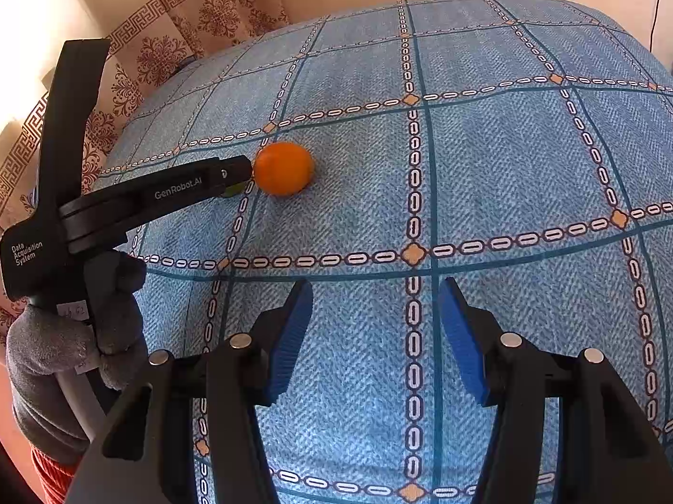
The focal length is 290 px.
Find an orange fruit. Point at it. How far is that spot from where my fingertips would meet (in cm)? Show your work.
Where the fingertips would meet: pixel (375, 292), depth ≈ 12.9 cm
Orange fruit: pixel (283, 168), depth ≈ 18.0 cm
Forward = object depth - fingertip depth = 18.0 - 12.9 = 5.1 cm
Right of the fingertips ≈ -5.8 cm
Down from the fingertips ≈ -6.5 cm
Straight-line distance = √(forward² + right² + down²) = √(5.1² + (-5.8)² + (-6.5)²) = 10.1 cm
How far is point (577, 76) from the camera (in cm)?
18.8
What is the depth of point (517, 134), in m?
0.18
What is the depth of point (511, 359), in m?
0.07
